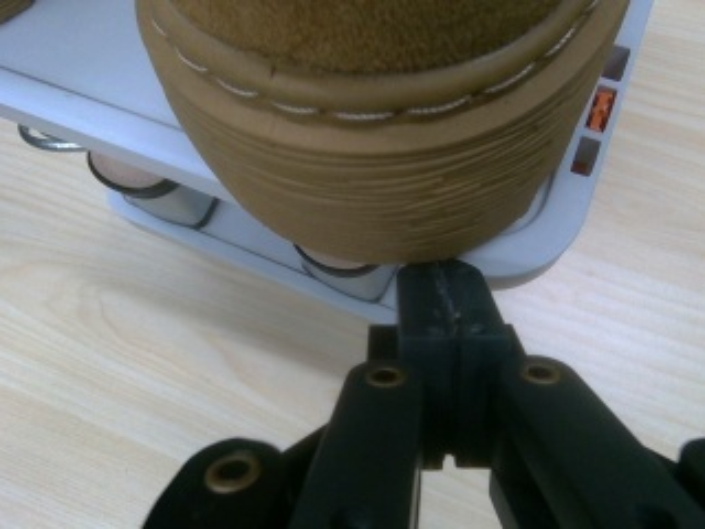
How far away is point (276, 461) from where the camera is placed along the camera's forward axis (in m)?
0.061

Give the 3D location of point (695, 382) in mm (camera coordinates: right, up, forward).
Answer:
(183, -63, 241)

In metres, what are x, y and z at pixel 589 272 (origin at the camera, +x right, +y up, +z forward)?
(0.135, -0.004, 0.262)

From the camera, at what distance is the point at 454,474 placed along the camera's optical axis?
252 millimetres

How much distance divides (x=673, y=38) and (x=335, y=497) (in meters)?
0.355

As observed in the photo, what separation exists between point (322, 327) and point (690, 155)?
0.241 metres

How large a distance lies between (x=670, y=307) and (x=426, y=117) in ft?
0.777

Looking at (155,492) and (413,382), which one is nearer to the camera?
(413,382)

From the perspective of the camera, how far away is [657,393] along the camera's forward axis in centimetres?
24.3

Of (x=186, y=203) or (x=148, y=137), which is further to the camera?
(x=186, y=203)

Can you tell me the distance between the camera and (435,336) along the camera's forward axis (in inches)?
3.18

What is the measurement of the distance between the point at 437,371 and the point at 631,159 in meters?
0.260

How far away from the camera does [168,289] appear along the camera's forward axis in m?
0.297

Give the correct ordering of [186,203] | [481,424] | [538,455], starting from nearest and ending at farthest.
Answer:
1. [538,455]
2. [481,424]
3. [186,203]

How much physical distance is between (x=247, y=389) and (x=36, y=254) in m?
0.163

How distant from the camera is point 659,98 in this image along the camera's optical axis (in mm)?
280

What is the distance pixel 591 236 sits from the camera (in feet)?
0.879

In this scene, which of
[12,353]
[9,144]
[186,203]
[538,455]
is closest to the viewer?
[538,455]

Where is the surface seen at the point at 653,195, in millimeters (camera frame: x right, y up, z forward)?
(177, 41, 267)

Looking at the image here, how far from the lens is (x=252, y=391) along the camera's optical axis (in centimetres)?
27.6

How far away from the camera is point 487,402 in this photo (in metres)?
0.079

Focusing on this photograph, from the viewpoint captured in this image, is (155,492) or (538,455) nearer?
(538,455)

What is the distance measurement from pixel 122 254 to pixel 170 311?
0.050m
